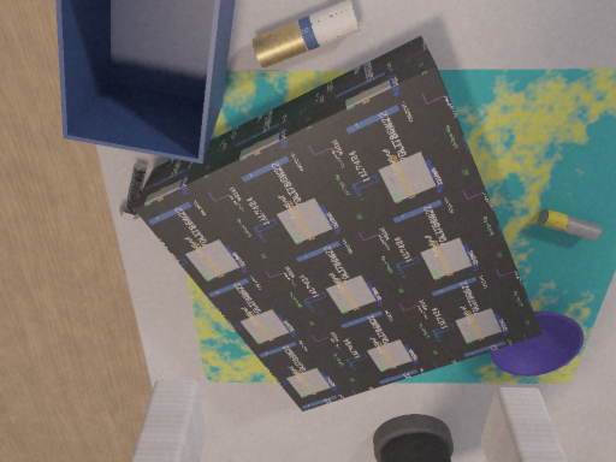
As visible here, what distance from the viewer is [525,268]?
50.4 centimetres

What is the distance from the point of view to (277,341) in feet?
1.561

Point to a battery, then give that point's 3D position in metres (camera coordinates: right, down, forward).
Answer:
(306, 34), at (-0.001, -0.128, 0.366)

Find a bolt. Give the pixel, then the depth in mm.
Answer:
(134,191), 448 mm

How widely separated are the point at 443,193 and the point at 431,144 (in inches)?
1.54

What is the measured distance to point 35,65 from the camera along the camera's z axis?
112.4cm

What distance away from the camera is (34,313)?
152.1cm

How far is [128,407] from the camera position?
68.94 inches

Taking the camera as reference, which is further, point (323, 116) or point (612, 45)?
point (612, 45)

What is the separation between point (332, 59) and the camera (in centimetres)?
39.6

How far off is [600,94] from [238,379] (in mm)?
428

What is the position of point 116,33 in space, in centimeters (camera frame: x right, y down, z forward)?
(-13.1, -13.5, 38.4)

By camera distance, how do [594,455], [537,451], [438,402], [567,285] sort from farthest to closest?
[594,455] → [438,402] → [567,285] → [537,451]

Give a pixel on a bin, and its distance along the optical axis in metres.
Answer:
(143, 72), 0.400 metres

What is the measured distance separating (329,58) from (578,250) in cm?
27.8

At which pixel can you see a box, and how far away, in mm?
(347, 234), 410 mm

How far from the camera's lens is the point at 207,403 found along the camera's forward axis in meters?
0.620

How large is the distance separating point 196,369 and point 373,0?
1.315ft

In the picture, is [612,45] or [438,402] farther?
[438,402]

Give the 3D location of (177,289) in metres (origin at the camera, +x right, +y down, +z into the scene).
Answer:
(-0.122, 0.054, 0.523)

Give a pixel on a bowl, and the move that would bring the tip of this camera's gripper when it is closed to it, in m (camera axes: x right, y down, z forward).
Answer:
(544, 348), offset (0.226, 0.077, 0.432)

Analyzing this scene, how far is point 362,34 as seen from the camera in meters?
0.386
